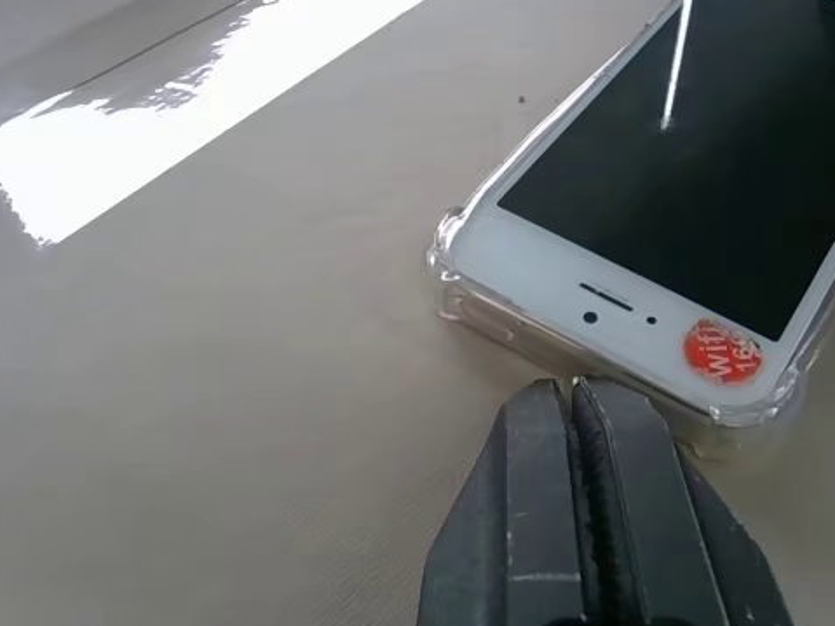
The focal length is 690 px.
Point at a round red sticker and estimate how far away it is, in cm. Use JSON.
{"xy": [720, 351], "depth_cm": 10.6}
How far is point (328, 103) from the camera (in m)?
0.141
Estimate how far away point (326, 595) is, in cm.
9.0
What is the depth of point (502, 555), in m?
0.061
